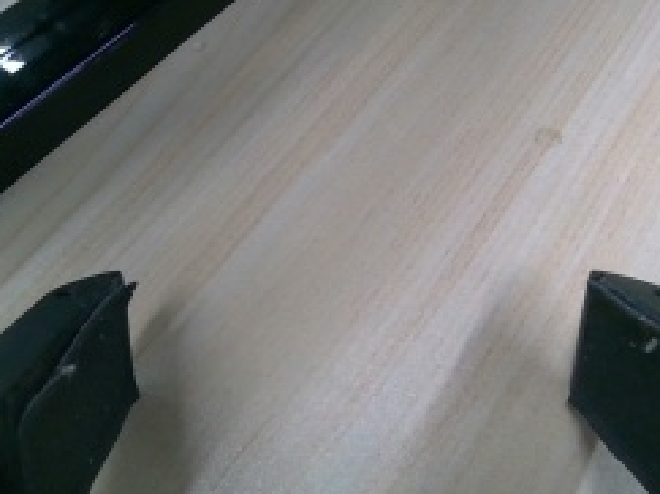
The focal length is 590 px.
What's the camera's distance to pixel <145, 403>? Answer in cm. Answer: About 9.9 centimeters from the camera.
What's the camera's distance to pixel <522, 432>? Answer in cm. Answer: About 10.1 centimeters from the camera.
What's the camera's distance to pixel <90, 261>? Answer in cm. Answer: About 11.3 centimeters from the camera.
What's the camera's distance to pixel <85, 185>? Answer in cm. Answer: About 12.2 centimeters from the camera.
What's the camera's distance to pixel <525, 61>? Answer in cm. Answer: About 14.8 centimeters from the camera.
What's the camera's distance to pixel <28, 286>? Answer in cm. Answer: About 10.9 centimeters from the camera.
